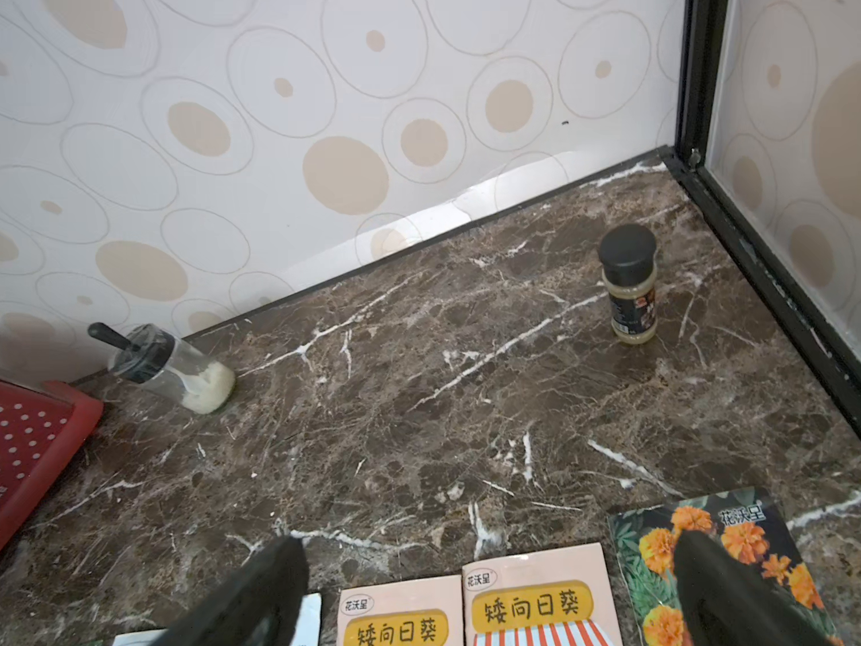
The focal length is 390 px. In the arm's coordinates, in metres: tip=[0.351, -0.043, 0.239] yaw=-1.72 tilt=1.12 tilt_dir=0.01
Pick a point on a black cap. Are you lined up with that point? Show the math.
Black cap: at (628, 249)
Spot straight below the gripper: (591, 607)
Gap right in the picture ~ 0.068 m
Gap up in the picture ~ 0.199 m
Picture right, in the arm's axes = (cos(yaw), sin(yaw)) = (cos(-1.72), sin(-1.72)) = (-0.149, -0.989)
Picture up, in the arm's axes = (-sin(yaw), cos(yaw)) = (0.989, -0.149)
Move = gap right * picture right + gap up * picture up = 0.068 * (-0.149, -0.989) + 0.199 * (0.989, -0.149) = (0.187, -0.097) m
Goal = tip + move = (0.351, -0.043) + (0.187, -0.097) = (0.538, -0.140) m
Length of the move = sqrt(0.187**2 + (-0.097)**2) = 0.211 m
Lined up (within 0.02 m)? 0.211 >= 0.02, so no
